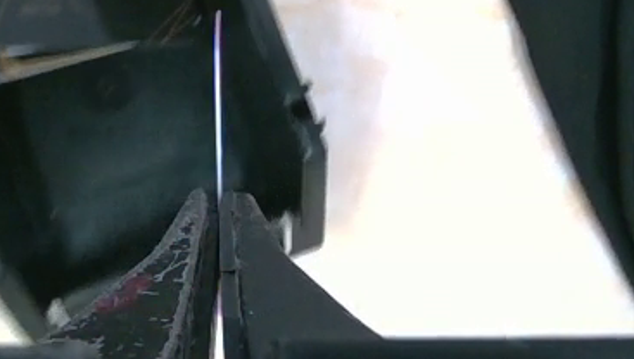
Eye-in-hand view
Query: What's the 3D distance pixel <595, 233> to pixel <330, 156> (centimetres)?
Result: 13.8 centimetres
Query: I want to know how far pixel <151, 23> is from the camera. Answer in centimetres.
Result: 28.6 centimetres
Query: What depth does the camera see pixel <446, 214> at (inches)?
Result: 14.1 inches
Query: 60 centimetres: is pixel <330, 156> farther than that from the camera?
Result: no
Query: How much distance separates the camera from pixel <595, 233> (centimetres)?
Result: 37.9 centimetres
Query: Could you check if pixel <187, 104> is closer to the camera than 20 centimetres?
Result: no
